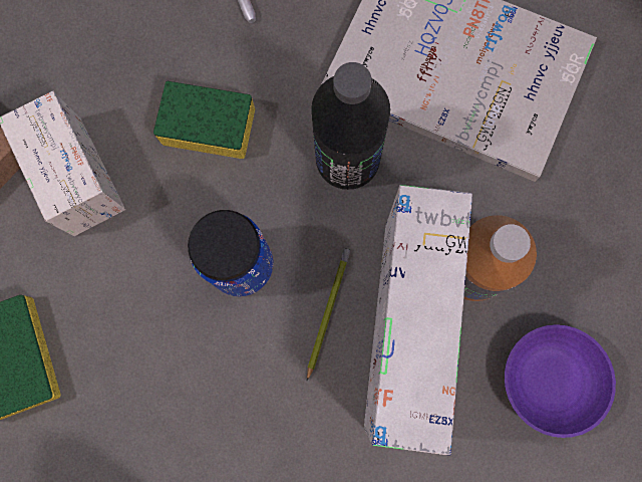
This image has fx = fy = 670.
the point at column 641, row 21 or the jar near column 230, row 252 nearer camera ... jar near column 230, row 252
the pencil near column 328, row 311 distance to camera (cm) ... 68.2
the bottle near column 349, row 127 to the jar near column 230, row 252 straight line (cm) ... 15.0
3D distance between the pencil near column 328, row 311 and the point at column 516, row 162 (cm) ... 24.9
